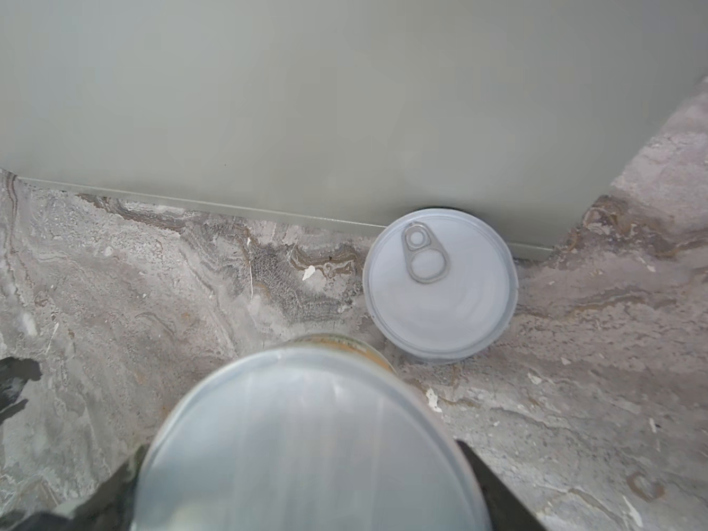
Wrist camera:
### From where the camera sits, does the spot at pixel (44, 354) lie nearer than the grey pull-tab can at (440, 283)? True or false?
False.

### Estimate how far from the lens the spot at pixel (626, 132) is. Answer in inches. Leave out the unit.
5.1

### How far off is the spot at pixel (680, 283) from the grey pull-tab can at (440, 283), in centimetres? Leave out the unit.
14.1

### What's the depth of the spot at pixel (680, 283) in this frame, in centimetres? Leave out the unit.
23.3

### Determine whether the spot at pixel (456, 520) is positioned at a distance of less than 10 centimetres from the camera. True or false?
True.

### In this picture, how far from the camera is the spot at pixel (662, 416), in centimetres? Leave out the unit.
21.7

